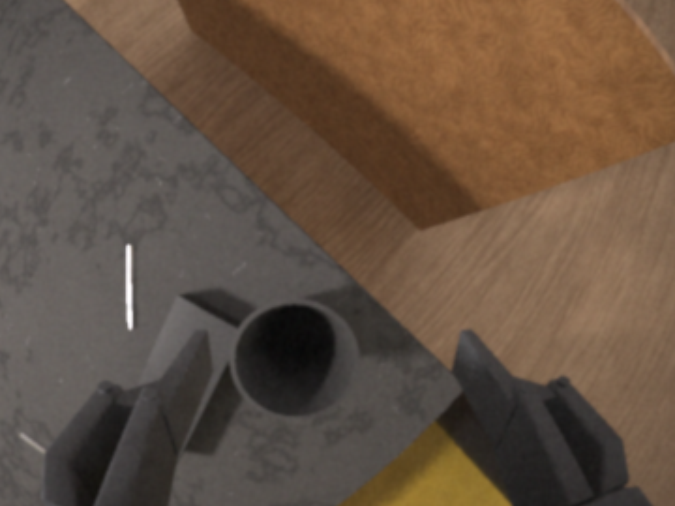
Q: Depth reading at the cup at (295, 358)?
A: ~28.1 cm
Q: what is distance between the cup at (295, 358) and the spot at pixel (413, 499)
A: ~56.6 cm
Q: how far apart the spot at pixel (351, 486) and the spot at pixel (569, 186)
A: ~144.6 cm
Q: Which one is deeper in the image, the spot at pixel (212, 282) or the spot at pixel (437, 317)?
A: the spot at pixel (437, 317)
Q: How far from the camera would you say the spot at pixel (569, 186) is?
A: ~124.2 cm
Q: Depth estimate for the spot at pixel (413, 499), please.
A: ~59.3 cm
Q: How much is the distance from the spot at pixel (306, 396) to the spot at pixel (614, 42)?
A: ~42.1 cm
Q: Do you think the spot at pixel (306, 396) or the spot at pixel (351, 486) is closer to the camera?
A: the spot at pixel (306, 396)
